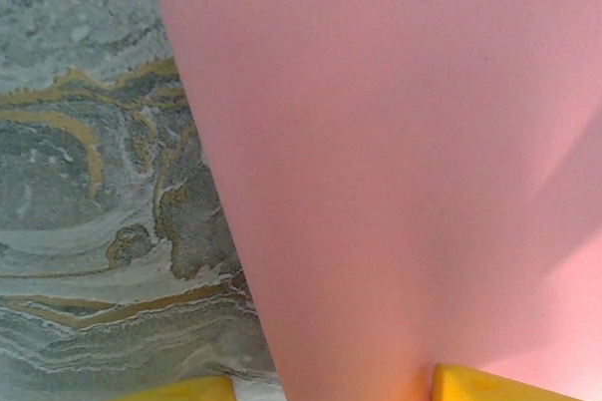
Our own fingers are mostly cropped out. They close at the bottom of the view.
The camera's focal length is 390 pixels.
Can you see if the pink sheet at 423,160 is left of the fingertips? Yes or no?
no

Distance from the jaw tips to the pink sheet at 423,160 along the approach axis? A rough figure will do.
0.01 m

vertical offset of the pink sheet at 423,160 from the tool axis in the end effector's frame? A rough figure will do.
up 0.05 m

